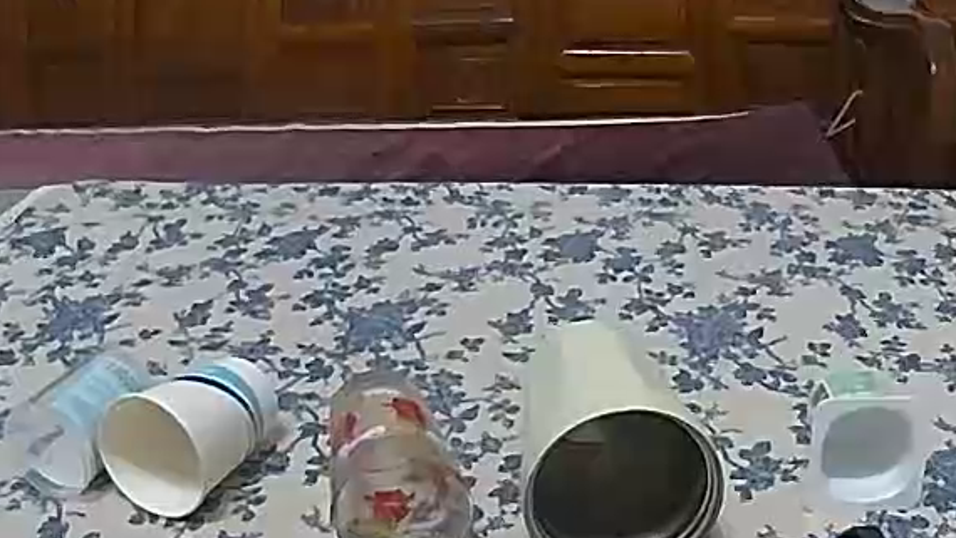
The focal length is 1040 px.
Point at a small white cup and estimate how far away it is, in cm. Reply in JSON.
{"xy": [180, 436], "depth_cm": 50.5}
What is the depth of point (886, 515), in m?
0.469
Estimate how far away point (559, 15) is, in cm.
153.7
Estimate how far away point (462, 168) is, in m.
1.350
